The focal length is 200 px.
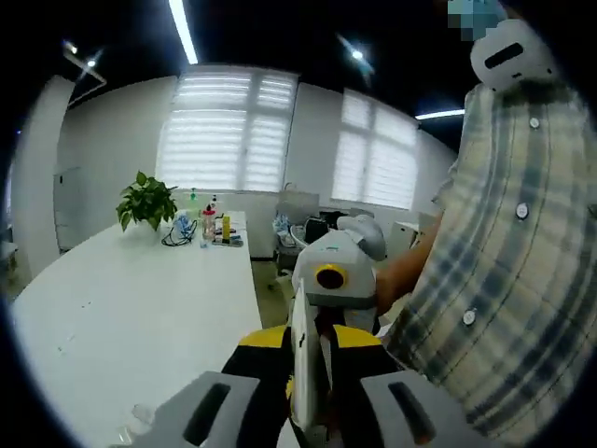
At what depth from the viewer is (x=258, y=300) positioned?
5.817ft

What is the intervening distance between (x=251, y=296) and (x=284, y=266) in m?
1.581

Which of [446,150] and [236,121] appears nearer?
[236,121]

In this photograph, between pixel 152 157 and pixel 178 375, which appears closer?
pixel 178 375

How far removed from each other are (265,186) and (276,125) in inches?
32.09

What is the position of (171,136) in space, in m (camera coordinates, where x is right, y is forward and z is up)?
(-1.679, 1.756, 1.228)

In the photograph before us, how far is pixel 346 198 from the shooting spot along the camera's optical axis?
109.65 inches

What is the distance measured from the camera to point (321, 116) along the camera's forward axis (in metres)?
2.364

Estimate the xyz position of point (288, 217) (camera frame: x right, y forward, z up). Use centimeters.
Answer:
(-19.4, 198.0, 19.9)

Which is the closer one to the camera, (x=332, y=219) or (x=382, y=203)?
(x=332, y=219)

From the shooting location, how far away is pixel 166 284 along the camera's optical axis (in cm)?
52.1

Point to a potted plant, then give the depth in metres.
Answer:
[145,200], 0.703 metres

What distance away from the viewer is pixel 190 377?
0.253m

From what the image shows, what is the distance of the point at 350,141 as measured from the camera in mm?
2568

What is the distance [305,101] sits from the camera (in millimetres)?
2231

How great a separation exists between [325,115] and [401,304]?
8.607 feet

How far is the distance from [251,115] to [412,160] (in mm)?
2771

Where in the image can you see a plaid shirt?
(494,272)

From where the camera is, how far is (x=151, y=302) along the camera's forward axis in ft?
1.361
